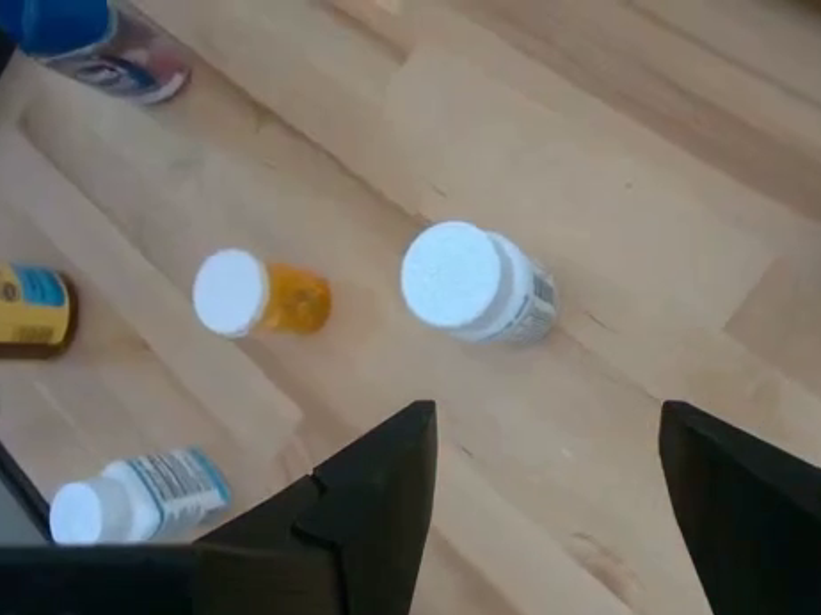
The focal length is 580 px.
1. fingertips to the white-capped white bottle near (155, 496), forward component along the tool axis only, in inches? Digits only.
7
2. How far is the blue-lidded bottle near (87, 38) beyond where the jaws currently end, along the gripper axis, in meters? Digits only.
0.29
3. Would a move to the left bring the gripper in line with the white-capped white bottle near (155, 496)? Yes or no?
Yes
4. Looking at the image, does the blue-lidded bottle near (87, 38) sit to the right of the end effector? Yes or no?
No
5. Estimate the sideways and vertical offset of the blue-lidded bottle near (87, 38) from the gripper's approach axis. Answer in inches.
left 10 / up 4
